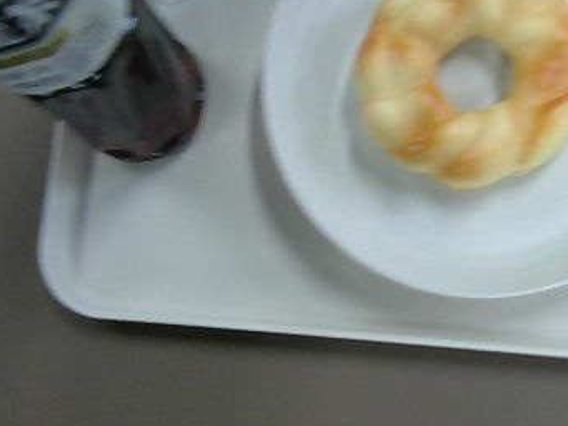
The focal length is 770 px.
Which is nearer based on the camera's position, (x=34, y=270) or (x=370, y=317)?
(x=370, y=317)

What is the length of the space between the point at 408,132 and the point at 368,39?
0.158 feet

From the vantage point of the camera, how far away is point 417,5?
0.340 m

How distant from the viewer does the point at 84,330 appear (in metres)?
0.375

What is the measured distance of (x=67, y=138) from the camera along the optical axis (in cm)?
38.9

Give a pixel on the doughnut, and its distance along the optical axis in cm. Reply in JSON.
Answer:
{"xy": [473, 72], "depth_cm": 35.8}

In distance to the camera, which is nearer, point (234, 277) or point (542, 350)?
point (542, 350)

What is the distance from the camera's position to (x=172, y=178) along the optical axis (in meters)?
0.378

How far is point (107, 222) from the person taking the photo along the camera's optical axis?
38.0 cm

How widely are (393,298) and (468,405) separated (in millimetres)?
58

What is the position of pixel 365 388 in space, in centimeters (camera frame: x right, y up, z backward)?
(3.7, -8.0, -34.3)

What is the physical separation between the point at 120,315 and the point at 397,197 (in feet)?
0.458

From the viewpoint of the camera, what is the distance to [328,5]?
36.8 cm

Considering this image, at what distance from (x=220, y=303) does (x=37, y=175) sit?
11.3 cm

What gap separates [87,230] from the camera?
15.00 inches

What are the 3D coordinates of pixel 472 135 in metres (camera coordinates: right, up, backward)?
(0.080, 0.033, -0.326)

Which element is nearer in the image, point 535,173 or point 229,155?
point 535,173

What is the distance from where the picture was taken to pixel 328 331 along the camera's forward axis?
0.346 meters
